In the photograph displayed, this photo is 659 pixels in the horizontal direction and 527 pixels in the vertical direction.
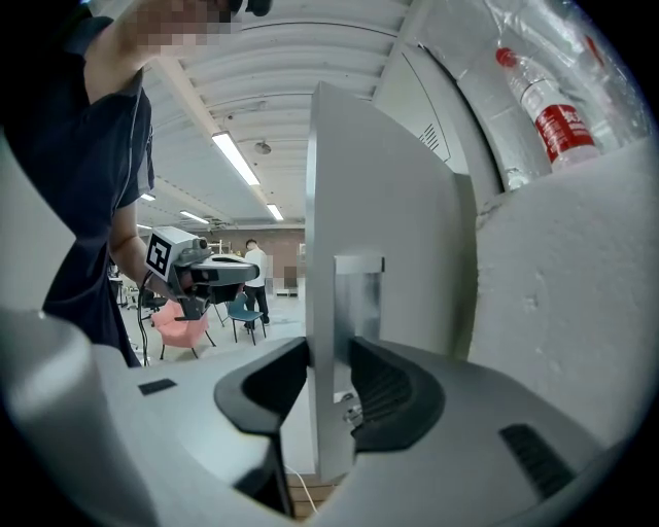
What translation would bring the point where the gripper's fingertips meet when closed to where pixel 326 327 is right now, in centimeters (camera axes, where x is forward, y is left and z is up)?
(-1.2, -0.5, 1.0)

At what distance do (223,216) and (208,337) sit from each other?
3.971 m

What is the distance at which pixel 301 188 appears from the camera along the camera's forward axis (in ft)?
10.541

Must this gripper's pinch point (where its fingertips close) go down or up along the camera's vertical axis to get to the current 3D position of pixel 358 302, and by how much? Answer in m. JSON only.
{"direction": "up", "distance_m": 0.025}

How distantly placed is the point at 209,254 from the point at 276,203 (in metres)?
4.105

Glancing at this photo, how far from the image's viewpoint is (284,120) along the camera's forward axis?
142.6 centimetres

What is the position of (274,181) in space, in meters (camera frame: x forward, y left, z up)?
(2.855, 1.112, 1.603)

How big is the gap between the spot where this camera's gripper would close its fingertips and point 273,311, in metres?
3.794

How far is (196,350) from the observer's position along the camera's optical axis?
160.5 centimetres

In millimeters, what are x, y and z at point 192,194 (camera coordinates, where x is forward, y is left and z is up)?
(2790, 3234, 1577)

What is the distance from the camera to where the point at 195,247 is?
224mm

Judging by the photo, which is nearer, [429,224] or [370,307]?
[370,307]

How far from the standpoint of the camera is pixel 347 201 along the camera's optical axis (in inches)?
4.03

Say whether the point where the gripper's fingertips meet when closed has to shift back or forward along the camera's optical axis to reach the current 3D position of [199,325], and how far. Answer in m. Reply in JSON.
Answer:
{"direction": "forward", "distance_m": 1.597}

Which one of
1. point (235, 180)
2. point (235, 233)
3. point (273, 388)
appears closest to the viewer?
point (273, 388)

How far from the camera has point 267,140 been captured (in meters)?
1.718

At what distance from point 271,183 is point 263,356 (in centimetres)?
349.2

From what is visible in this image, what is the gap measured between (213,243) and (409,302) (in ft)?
19.541

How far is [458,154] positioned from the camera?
0.181m

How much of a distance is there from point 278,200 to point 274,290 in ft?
8.931

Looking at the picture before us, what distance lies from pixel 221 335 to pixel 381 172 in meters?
3.031

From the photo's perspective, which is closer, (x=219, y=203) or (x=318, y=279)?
(x=318, y=279)

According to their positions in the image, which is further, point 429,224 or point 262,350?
point 429,224

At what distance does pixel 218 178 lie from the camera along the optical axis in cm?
246.8

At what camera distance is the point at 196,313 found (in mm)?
211

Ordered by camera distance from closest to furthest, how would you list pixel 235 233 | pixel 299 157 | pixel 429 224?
pixel 429 224
pixel 299 157
pixel 235 233

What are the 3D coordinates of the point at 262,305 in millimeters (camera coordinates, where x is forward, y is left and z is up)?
(2745, 1271, -837)
